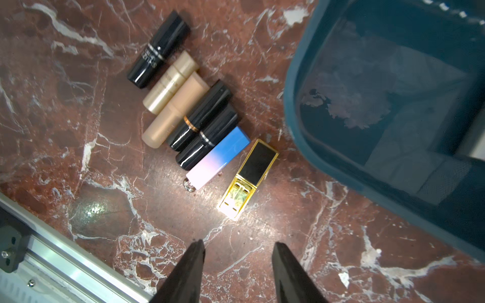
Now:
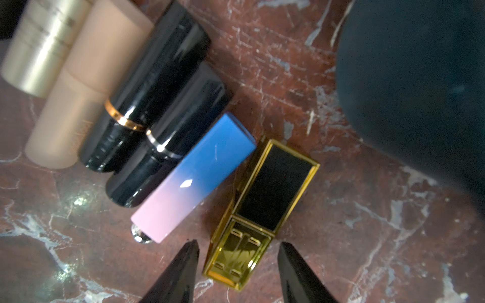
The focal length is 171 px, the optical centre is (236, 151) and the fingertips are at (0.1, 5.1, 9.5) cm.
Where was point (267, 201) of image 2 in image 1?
[253, 169]
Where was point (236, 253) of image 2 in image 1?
[236, 196]
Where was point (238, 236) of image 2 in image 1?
[238, 186]
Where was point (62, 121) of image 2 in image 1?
[162, 124]
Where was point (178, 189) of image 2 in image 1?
[211, 161]
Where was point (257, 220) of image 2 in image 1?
[248, 178]
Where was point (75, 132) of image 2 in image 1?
[166, 130]
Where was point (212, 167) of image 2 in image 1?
[229, 151]
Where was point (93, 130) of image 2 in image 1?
[174, 130]
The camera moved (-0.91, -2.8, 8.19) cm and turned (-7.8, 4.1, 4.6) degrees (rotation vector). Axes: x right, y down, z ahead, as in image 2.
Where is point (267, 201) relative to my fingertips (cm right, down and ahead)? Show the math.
Same point in image 1: (253, 169)
Lens distortion: small
Without the rotation = (253, 169) rotated by (7.8, -4.1, -4.6) degrees = (241, 145)
Parallax in y = 145 − 201 = -56 px
Pixels from centre = 145 − 151 = -6 px
Depth = (focal length × move down − pixels from centre × move ahead) / parallax = (171 × (-2.8) − (-6) × 8.19) / (-56) = (-478.8 − (-49.14)) / (-56) = -429.66 / (-56) = 7.7 cm
Right of the camera = (x − centre x) × depth / focal length = (267 − 236) × 7.7 / 171 = 1.4 cm
Down from the camera = (y − centre y) × depth / focal length = (201 − 151) × 7.7 / 171 = 2.3 cm
Offset = (right, down, depth) − fingertips = (1.4, 2.3, 7.7) − (0.1, 5.1, 9.5) = (1.3, -2.8, -1.8) cm
Would closing now pinch that exact spot? no
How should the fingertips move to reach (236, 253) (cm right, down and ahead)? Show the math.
Same point in image 1: (236, 196)
Lens distortion: small
Without the rotation = (236, 196) rotated by (7.8, -4.1, -4.6) degrees = (227, 172)
Parallax in y = 172 − 253 = -81 px
Pixels from centre = 172 − 151 = 21 px
Depth = (focal length × move down − pixels from centre × move ahead) / parallax = (171 × (-2.8) − 21 × 8.19) / (-81) = (-478.8 − 171.99) / (-81) = -650.79 / (-81) = 8.0 cm
Right of the camera ≈ 0.0 cm
Down from the camera ≈ 4.5 cm
Offset = (right, down, depth) − fingertips = (0.0, 4.5, 8.0) − (0.1, 5.1, 9.5) = (-0.1, -0.6, -1.5) cm
Would closing now pinch that exact spot? maybe
